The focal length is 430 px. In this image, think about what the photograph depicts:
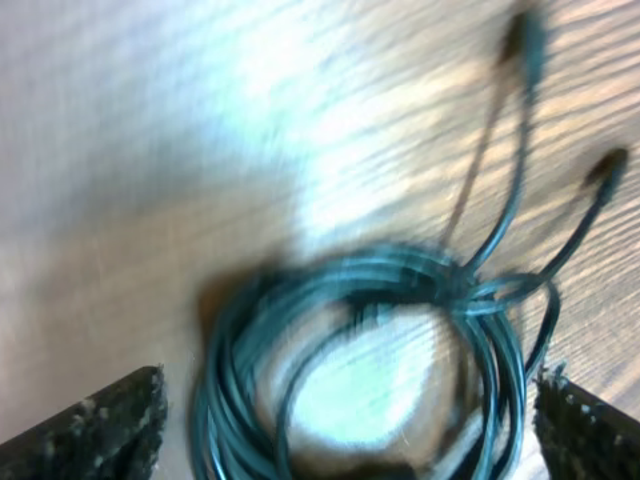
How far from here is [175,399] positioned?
0.528 ft

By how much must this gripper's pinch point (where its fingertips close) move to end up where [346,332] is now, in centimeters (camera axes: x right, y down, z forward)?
(0.3, 0.3, 7.6)

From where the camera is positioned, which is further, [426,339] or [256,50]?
[426,339]

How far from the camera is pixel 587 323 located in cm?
19.2

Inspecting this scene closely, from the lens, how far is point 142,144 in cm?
15.0

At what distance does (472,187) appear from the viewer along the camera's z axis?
17.4cm

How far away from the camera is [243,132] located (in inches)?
6.13

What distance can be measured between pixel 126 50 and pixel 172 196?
4.9cm

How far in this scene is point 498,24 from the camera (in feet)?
0.554

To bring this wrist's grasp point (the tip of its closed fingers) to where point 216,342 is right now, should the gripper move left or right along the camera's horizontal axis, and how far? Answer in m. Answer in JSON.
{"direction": "left", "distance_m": 0.044}

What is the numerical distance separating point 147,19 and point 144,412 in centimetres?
12.3

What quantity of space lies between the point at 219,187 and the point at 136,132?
3.2cm

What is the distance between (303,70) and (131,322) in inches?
4.24

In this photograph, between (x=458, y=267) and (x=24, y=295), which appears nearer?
(x=24, y=295)

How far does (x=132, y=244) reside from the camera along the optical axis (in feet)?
0.502

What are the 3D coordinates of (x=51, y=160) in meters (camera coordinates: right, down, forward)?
(-0.086, -0.025, 0.146)

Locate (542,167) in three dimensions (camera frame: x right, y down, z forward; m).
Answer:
(0.096, -0.031, 0.179)

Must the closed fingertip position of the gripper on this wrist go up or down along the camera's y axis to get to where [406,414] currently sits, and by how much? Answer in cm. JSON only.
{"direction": "down", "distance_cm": 3.9}

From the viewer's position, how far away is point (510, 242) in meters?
0.180

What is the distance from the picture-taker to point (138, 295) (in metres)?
0.155

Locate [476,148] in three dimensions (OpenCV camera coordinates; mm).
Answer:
(64, -37, 173)

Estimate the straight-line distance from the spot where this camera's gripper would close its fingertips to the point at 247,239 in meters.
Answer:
0.081

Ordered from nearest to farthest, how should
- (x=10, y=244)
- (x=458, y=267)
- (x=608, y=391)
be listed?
1. (x=10, y=244)
2. (x=458, y=267)
3. (x=608, y=391)

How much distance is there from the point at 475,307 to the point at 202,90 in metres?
0.132

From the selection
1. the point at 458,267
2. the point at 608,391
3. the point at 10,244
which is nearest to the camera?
the point at 10,244

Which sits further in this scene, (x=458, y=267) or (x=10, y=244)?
(x=458, y=267)

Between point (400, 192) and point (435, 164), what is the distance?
0.018m
